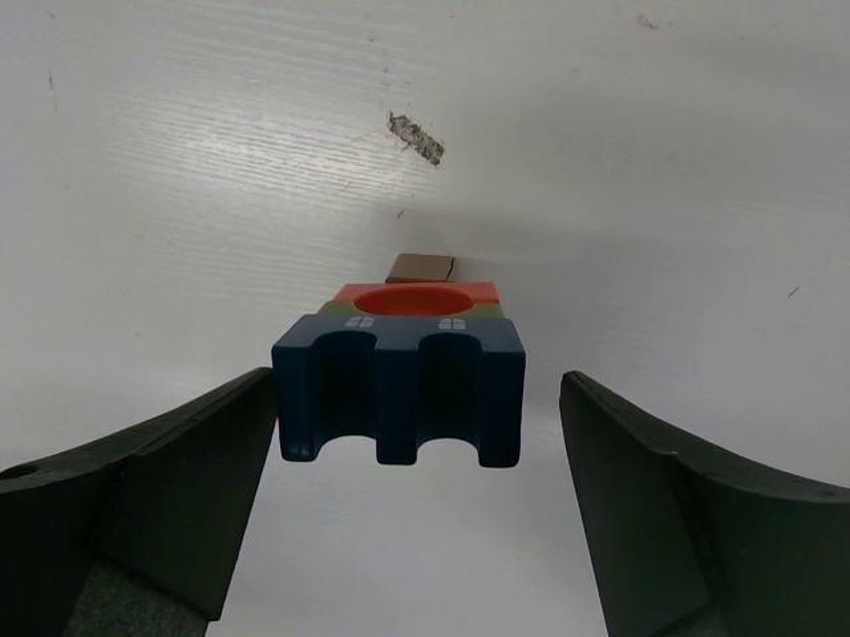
Question: Camera distance of the small dark scuff at (x=408, y=132), in mm? No need to be exact. Reply in plain English.
Answer: The distance between the camera and the small dark scuff at (x=408, y=132) comes out to 247 mm.

Question: Not the length, the width: how wide is the blue block at (x=403, y=381), in mm? No need to be exact. Reply in plain English.
Answer: To fit around the blue block at (x=403, y=381), the fingers should spread 39 mm.

Question: What is the longest dimension of the blue block at (x=403, y=381), in mm? No need to be exact. Reply in plain English.
Answer: Tip to tip, the blue block at (x=403, y=381) measures about 59 mm.

Question: So how far away from us is the blue block at (x=403, y=381) in this picture, in mm? No need to be exact. Reply in plain English.
Answer: The blue block at (x=403, y=381) sits 123 mm from the camera.

